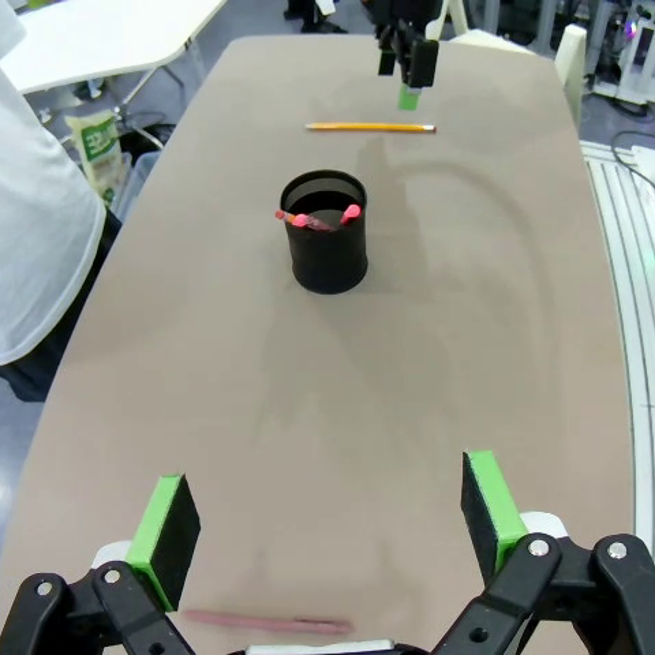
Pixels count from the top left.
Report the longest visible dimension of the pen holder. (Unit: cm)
approx. 12.4 centimeters
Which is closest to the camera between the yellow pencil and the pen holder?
the pen holder
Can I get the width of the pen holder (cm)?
approx. 7.3 centimeters
